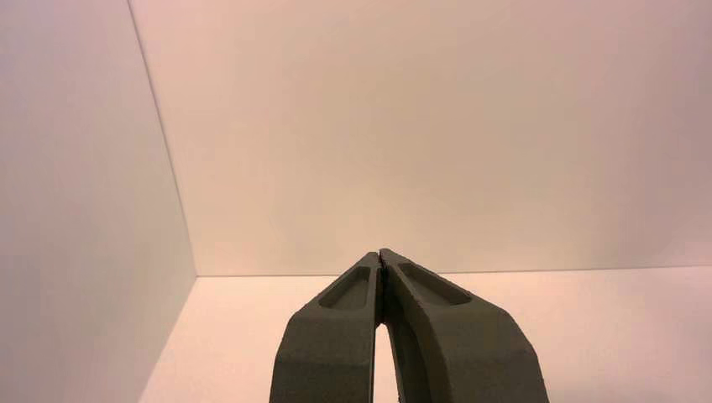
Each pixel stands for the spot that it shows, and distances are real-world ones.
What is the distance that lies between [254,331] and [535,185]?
0.546 meters

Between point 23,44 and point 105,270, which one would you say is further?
point 105,270

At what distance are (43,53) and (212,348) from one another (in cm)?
44.4

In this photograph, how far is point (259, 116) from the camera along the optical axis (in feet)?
1.874

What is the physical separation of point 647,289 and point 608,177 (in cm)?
24.2

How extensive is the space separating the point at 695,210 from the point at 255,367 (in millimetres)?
840

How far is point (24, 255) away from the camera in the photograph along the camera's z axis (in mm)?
339

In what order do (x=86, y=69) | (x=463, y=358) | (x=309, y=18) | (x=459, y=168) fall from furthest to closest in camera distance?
1. (x=459, y=168)
2. (x=309, y=18)
3. (x=86, y=69)
4. (x=463, y=358)

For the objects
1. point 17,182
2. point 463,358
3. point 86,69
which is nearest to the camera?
point 463,358

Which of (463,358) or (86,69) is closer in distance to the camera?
(463,358)

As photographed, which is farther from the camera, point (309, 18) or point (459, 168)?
point (459, 168)

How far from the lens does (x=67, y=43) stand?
390mm

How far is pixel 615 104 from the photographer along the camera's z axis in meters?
0.580

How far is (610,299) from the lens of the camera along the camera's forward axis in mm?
670

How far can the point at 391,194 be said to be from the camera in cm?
64.3

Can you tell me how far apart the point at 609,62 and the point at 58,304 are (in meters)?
0.788

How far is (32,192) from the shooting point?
34.8 centimetres

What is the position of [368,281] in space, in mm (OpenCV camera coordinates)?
(4, 23, 107)

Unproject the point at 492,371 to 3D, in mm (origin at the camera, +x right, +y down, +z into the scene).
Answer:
(26, 32, 69)

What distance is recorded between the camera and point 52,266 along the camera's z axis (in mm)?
369

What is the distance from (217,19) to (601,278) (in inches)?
32.27

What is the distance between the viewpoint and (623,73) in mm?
557

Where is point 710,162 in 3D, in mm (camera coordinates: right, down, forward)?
(628, -72, 637)
